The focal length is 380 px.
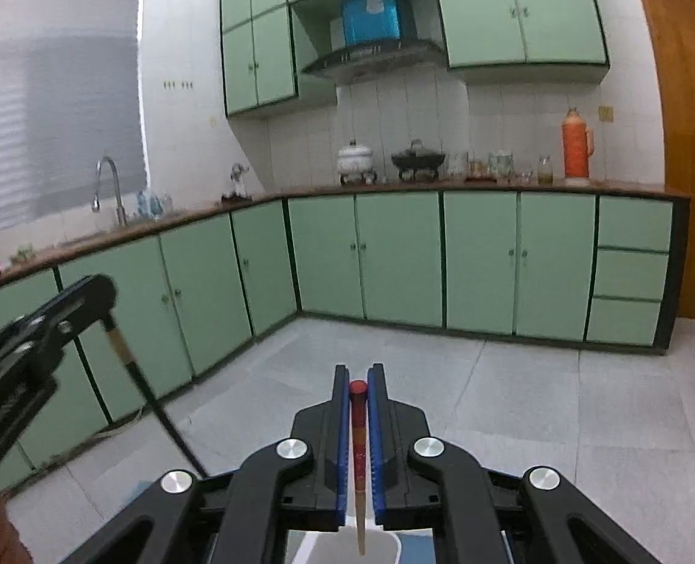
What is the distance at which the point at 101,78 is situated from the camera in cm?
148.6

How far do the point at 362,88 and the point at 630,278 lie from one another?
1941 millimetres

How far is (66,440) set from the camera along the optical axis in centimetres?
106.2

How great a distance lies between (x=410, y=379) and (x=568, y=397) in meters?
0.681

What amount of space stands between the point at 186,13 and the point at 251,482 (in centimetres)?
276.1

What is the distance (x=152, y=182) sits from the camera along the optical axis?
1.902 meters

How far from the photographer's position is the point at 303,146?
8.497 ft

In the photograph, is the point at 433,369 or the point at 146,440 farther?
the point at 433,369

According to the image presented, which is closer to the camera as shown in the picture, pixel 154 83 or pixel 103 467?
pixel 103 467

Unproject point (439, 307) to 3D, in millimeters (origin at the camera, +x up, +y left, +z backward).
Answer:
(-132, -469, -1866)

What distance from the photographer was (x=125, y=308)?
4.317 feet

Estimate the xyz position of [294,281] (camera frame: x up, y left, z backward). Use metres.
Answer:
(0.005, 0.325, -2.296)

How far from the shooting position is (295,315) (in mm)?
2366

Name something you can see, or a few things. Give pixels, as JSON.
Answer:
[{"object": "red-topped chopstick", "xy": [359, 474]}]

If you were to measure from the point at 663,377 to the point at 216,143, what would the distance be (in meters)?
2.864

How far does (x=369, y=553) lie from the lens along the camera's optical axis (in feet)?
0.845

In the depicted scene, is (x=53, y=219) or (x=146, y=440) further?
(x=53, y=219)

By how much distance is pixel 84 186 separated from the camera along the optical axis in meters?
1.532
